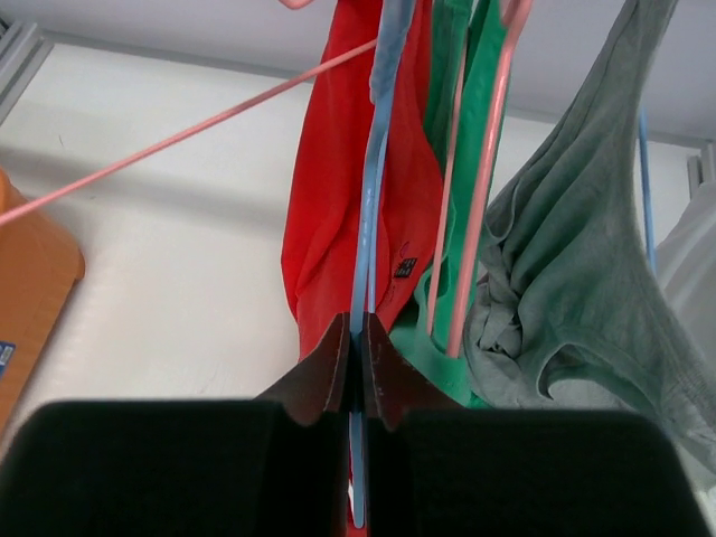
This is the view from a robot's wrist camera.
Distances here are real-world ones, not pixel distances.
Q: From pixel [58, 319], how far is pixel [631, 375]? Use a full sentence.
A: Taking depth into account, pixel [58, 319] and pixel [631, 375] are 601 mm apart.
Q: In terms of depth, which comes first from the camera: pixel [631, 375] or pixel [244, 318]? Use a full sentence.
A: Of pixel [631, 375] and pixel [244, 318], nearest the camera position is pixel [631, 375].
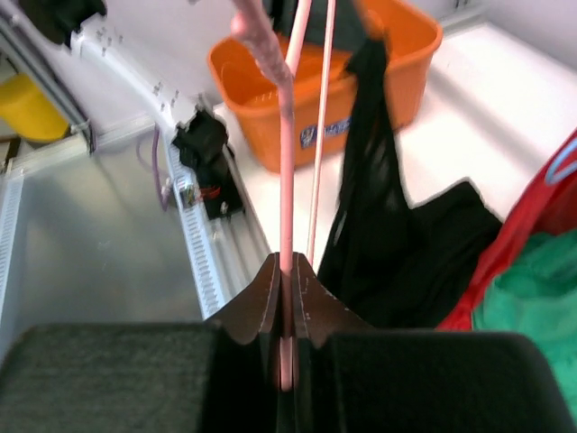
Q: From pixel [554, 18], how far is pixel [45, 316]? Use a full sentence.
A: Taking depth into account, pixel [554, 18] and pixel [45, 316] are 1127 mm apart.
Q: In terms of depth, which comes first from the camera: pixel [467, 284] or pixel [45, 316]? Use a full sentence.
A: Of pixel [467, 284] and pixel [45, 316], nearest the camera position is pixel [467, 284].
